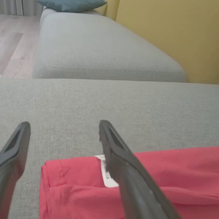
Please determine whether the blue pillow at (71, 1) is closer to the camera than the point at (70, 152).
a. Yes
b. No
b
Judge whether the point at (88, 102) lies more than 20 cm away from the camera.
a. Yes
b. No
a
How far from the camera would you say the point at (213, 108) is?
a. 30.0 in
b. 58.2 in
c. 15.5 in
c
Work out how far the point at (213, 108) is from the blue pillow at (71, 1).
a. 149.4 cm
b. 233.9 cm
a
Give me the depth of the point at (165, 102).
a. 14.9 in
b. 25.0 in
a
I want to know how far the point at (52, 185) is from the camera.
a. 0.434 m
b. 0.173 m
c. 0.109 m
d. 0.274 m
b
